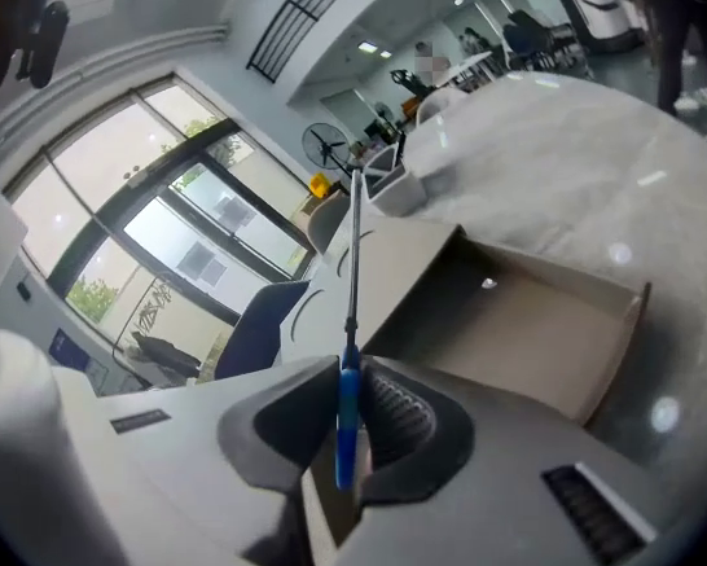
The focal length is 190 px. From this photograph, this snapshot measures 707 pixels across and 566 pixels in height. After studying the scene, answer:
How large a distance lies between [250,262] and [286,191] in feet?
4.690

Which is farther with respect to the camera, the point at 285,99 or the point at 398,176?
the point at 285,99

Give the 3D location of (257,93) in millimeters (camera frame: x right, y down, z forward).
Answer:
(-1818, -3463, 2433)

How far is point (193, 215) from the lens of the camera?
6.489 feet

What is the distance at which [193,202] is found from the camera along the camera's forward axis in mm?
1988

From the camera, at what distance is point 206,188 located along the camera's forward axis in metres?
2.111

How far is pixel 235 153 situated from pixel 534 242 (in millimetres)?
3717

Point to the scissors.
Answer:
(347, 415)

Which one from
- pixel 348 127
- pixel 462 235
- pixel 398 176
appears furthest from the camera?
pixel 348 127

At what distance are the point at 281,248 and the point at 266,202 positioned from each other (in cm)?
74.8

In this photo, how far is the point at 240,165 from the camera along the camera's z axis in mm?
2498

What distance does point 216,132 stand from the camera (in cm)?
218.2

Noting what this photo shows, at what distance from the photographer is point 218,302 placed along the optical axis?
207.5cm

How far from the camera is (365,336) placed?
0.532 feet

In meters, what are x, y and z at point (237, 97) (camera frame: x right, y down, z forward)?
(-2.028, -3.141, 2.198)

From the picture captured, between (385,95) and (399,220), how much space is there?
7.136 metres

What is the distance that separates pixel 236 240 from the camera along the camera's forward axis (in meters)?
2.325

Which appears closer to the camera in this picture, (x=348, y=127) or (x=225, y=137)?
(x=225, y=137)
